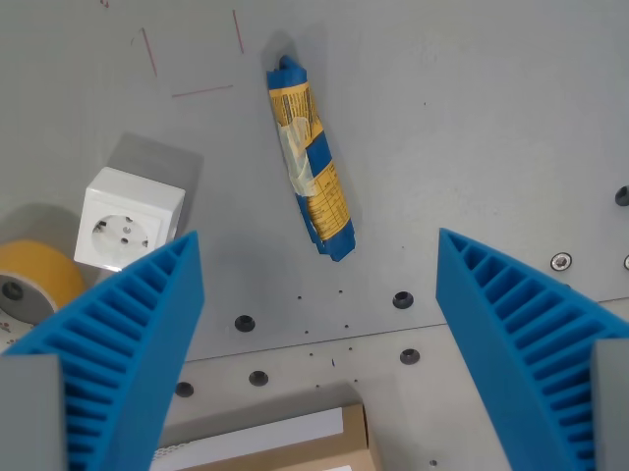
Putting the yellow tape roll at (29, 280) into the spot the white socket cube at (128, 217) currently occupies means moving it which way in the image, left or right?
=> right
To slide the white socket cube at (128, 217) away from the centre of the photo, which side of it should I push, left or right?
=> right
For a grab at the centre of this view, which way would the grab be too far relative to the yellow tape roll at (29, 280), right or left?
=> right
